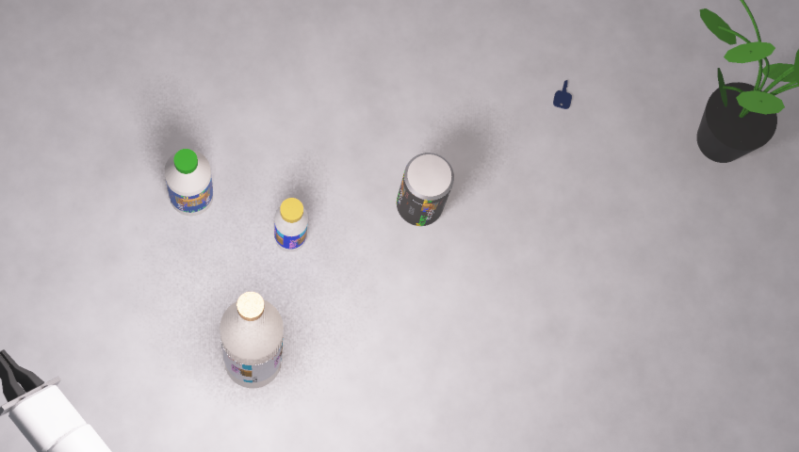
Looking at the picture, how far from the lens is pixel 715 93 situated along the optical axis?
190.8 centimetres

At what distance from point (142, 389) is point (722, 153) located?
33.69 inches

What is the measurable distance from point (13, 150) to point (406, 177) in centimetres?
54.6

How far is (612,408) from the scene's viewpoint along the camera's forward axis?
1.855 metres

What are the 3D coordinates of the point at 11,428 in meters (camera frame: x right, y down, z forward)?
(-0.499, 0.261, 1.774)

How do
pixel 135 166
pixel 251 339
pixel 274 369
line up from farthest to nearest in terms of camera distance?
pixel 135 166 > pixel 274 369 > pixel 251 339

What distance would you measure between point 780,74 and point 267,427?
80.6 cm

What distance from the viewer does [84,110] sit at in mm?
1913

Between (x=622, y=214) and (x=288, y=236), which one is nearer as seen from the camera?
(x=288, y=236)

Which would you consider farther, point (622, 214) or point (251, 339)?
point (622, 214)

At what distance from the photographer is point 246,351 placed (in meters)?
1.630

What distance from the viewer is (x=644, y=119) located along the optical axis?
6.519 feet

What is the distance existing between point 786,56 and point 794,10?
7.9cm

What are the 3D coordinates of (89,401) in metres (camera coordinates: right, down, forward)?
(-0.403, 0.229, 1.794)

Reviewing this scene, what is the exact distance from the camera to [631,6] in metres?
2.040

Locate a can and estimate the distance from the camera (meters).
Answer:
(424,188), 1.794 meters

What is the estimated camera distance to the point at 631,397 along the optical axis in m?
1.862

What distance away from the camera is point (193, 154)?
1758 mm
